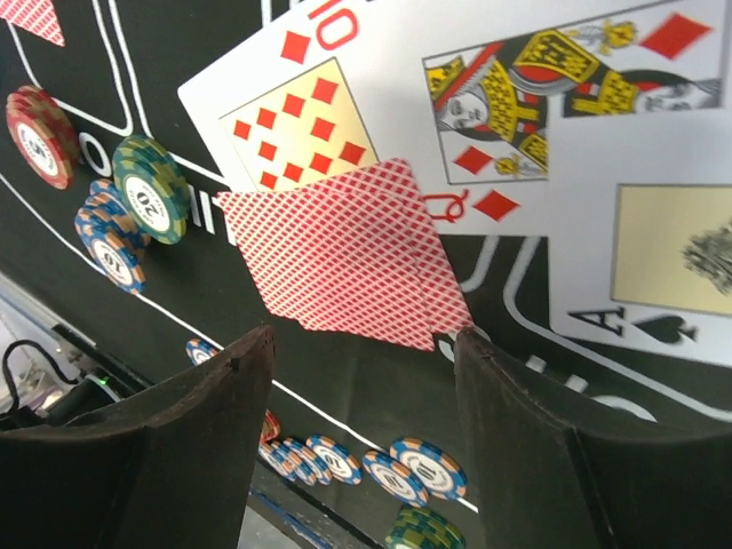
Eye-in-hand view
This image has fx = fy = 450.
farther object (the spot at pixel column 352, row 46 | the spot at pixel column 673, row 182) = The spot at pixel column 352, row 46
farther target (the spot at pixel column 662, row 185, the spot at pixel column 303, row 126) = The spot at pixel column 303, row 126
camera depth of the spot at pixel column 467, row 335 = 13.7 centimeters
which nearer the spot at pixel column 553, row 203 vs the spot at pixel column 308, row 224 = The spot at pixel column 553, row 203
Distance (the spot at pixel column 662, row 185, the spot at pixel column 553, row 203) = 2.3 centimeters
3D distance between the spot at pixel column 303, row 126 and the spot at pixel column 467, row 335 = 8.2 centimeters
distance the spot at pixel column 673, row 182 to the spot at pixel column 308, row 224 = 11.1 centimeters
